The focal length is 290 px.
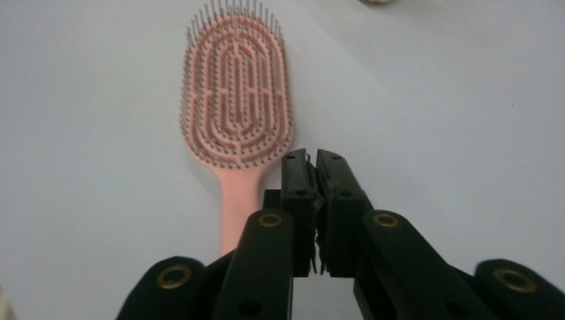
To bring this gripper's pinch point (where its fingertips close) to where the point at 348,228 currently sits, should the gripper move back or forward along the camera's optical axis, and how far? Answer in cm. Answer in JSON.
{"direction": "back", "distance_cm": 3.9}

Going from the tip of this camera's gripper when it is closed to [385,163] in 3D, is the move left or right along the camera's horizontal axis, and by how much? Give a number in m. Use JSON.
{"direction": "right", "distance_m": 0.061}

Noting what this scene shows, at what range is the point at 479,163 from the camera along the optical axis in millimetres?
200

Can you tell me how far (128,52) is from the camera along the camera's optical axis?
0.693ft

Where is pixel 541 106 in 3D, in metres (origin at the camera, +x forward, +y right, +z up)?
(0.220, 0.199, 0.041)

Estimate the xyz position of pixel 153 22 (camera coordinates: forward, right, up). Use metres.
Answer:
(0.222, -0.099, 0.106)

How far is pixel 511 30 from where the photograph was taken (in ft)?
0.81

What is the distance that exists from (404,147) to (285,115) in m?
0.09

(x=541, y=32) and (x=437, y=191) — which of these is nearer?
(x=437, y=191)

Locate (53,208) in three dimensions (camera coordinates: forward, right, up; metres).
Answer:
(0.171, -0.136, -0.029)

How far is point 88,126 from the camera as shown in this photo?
19.0 centimetres

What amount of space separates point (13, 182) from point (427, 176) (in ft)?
0.86

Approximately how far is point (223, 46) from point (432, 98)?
0.16 metres

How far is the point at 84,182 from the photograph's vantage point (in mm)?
178

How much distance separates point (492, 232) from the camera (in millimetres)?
184

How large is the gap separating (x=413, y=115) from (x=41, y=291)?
0.26m

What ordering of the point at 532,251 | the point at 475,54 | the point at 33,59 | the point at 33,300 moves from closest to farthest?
the point at 33,300 → the point at 532,251 → the point at 33,59 → the point at 475,54

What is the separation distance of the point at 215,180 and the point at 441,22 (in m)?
0.23

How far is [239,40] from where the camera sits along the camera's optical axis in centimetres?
21.5

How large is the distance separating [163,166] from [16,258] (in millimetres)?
92

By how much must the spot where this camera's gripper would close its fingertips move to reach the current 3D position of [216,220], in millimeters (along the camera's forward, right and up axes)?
(63, -48, -30)

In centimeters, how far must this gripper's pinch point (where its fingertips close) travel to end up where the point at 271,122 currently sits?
9.1

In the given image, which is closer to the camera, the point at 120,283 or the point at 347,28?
the point at 120,283

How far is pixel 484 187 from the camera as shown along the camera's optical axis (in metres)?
0.19

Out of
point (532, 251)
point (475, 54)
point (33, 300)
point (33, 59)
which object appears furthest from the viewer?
point (475, 54)

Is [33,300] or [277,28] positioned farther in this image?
[277,28]

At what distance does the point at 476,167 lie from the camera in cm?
19.9
